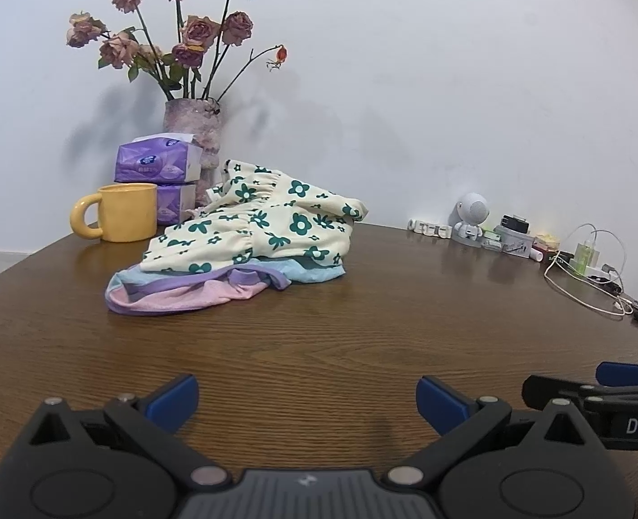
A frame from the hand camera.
**Give a pixel on the yellow mug, and its distance along the optical axis in mm.**
(122, 218), 417 millimeters

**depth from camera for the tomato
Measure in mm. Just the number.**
no tomato visible

**So is the spot at (404, 470) further from the camera than 130 millimeters, would you say?**
no

**At which pixel can you see a brown wooden table, and how far away, in mm?**
(308, 342), 247 millimeters

